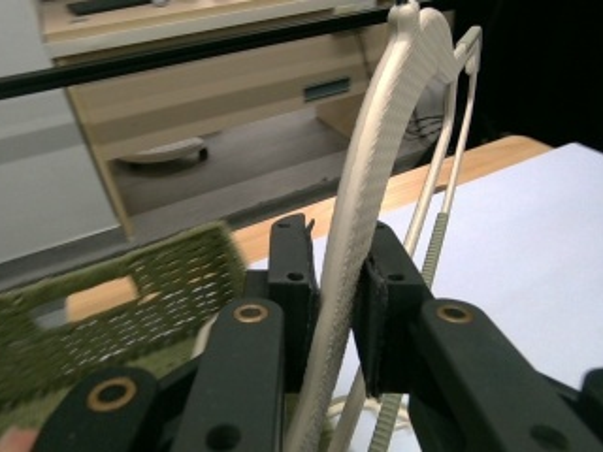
Operator: How far off is point (225,226) from whoever took this picture?
Robot: It's about 14.1 inches away.
Operator: What's the distance from my viewpoint to point (136,223)?
Robot: 63.4 inches or so.
Operator: what depth is point (23,189) at
Robot: Somewhere near 48.9 inches.
Operator: What's the z-distance of point (404,204) from the camera?
Robot: It's about 23.9 inches away.
Operator: quick check: point (547,130) or point (206,42) closer to cam?
Robot: Point (206,42) sits closer.
Operator: How far would I have to move to get from point (404,204) to point (206,42) in a straight line?
Robot: About 27.6 inches apart.
Operator: what is distance of point (396,112) to the camera
Robot: About 3.3 inches from the camera.
Operator: Determine the distance from point (396,112) to point (225,226).
Robot: About 11.4 inches, straight-line.
